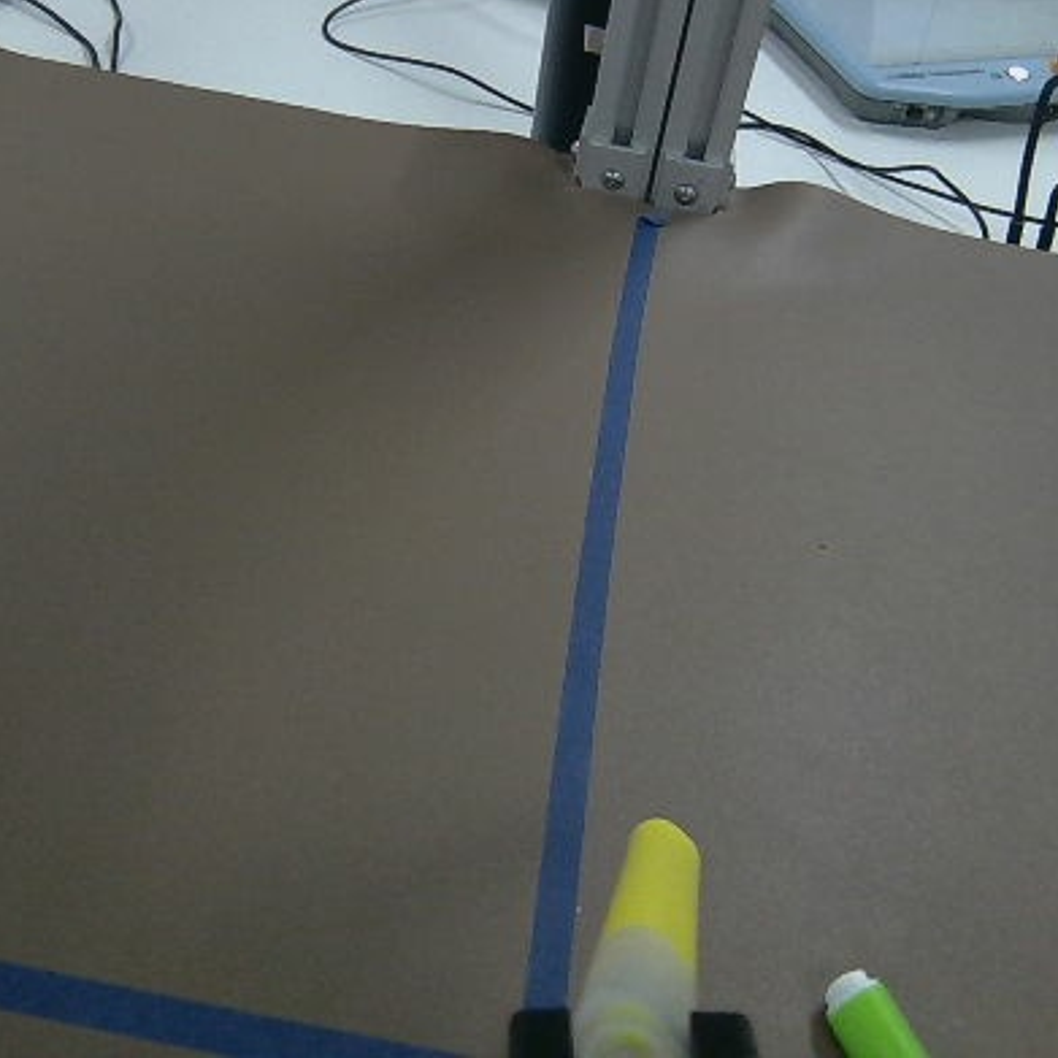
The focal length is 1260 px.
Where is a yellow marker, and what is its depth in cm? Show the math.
Location: (639, 989)
Opposite edges: (601, 937), (696, 943)
Span in the image = sqrt((696 - 601)**2 + (943 - 937)**2) = 95 px
Real span ~ 1.3 cm
Depth = focal length * real span / span in the image = 1260 * 1.3 / 95 = 17.2 cm
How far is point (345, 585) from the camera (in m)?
0.378
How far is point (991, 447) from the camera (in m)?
0.467
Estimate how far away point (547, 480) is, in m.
0.423
